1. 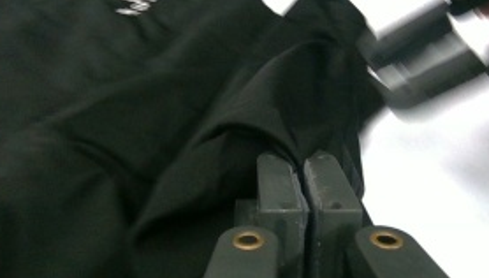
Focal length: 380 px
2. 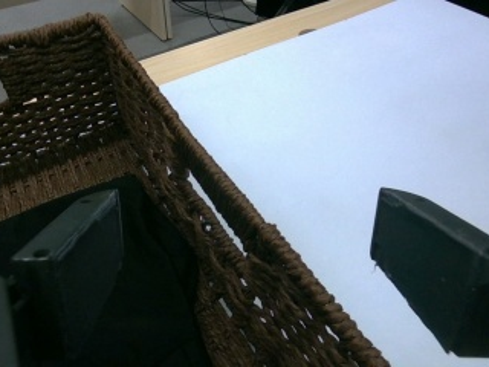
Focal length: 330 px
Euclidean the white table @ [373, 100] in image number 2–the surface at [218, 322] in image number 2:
12.6 inches.
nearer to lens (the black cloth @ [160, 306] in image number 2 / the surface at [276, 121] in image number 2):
The black cloth @ [160, 306] in image number 2.
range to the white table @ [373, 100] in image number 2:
16.2 inches.
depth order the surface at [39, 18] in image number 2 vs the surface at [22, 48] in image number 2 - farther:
The surface at [39, 18] in image number 2.
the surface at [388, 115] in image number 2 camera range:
15.6 inches.
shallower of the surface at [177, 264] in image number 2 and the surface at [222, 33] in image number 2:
The surface at [177, 264] in image number 2.
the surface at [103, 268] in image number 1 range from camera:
5.2 inches.
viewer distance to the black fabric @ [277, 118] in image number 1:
4.9 inches.
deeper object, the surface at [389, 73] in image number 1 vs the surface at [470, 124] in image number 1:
The surface at [470, 124] in image number 1.
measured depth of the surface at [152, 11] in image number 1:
10.2 inches.
